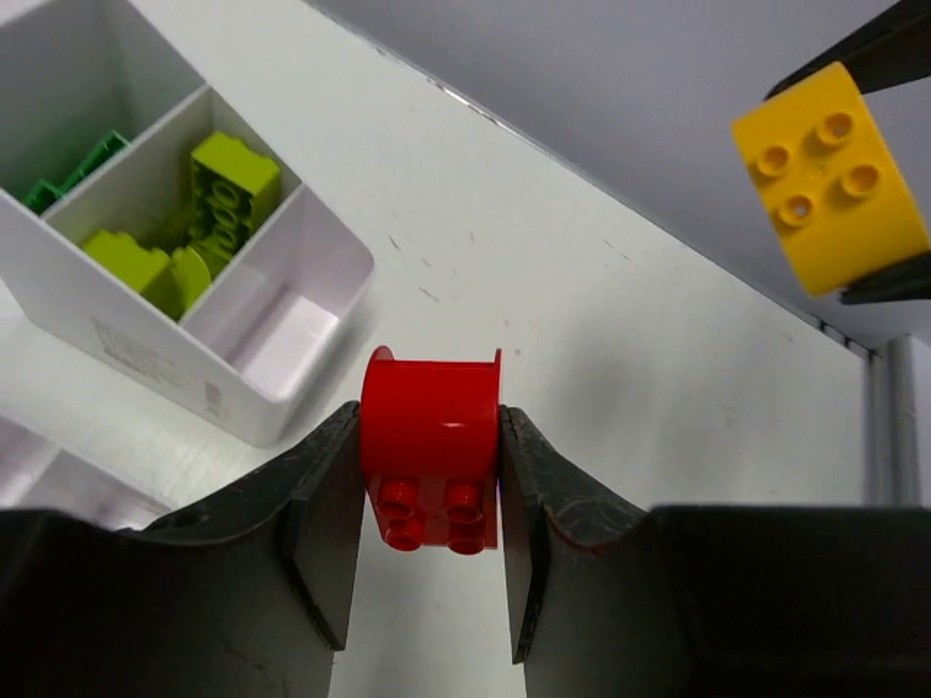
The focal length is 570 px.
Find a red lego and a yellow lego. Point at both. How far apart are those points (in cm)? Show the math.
Red lego: at (428, 422), depth ~ 12.9 cm
Yellow lego: at (838, 202), depth ~ 15.7 cm
Offset in the image plane ~ 12.6 cm
Depth offset = 15.7 - 12.9 = 2.8 cm
Distance = sqrt(offset in the image plane**2 + depth offset**2) = sqrt(12.6**2 + 2.8**2) = 12.9 cm
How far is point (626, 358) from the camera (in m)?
0.412
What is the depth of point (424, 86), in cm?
46.2
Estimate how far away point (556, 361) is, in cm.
38.9
